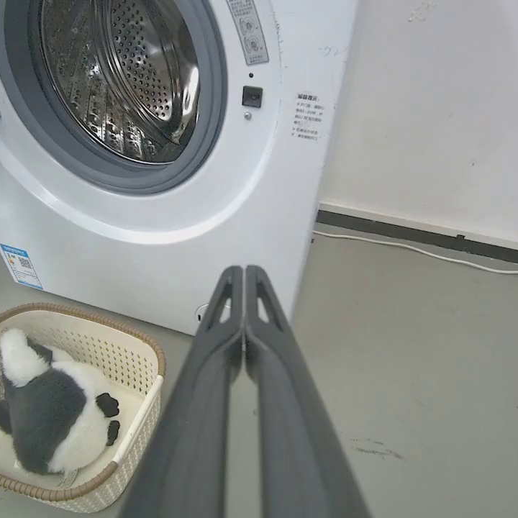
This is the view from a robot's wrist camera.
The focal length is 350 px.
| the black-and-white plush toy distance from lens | 46.8cm |
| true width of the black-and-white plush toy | 16.8cm |
